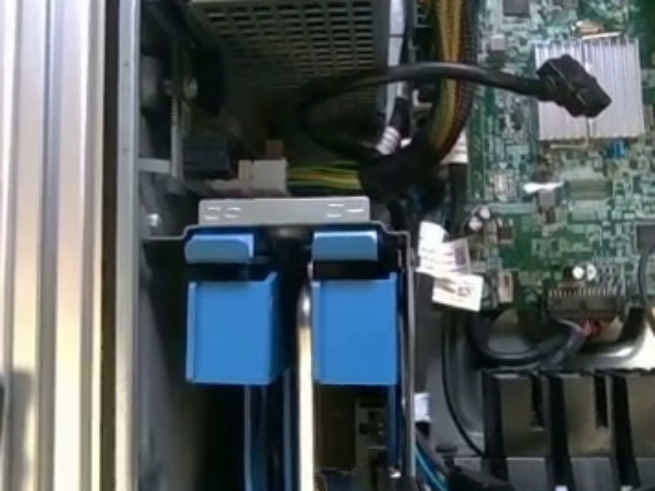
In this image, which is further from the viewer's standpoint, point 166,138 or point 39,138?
point 39,138

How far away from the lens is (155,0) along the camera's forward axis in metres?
0.181

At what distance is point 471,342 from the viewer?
12.32 inches

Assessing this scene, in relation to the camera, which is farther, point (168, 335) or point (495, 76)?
point (495, 76)

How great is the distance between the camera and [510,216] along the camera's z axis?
31.5 centimetres

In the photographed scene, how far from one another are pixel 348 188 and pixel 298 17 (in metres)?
0.073

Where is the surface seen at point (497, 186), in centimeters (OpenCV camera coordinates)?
(7.4, -2.6, 31.6)

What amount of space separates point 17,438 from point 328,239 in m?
0.245

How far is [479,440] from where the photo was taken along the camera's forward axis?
1.026 ft

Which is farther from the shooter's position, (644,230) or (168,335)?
(644,230)

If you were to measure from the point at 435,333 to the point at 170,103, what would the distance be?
6.66 inches

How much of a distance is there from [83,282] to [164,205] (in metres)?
0.169

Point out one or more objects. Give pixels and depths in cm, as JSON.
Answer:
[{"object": "disk", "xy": [356, 317], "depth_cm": 18.2}]

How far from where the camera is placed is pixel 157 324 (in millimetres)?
188

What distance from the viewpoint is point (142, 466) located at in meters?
0.179

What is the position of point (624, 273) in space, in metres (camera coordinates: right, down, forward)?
(0.126, 0.012, 0.310)

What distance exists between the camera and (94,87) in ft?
1.173

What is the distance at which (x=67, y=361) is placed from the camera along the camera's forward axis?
349 millimetres
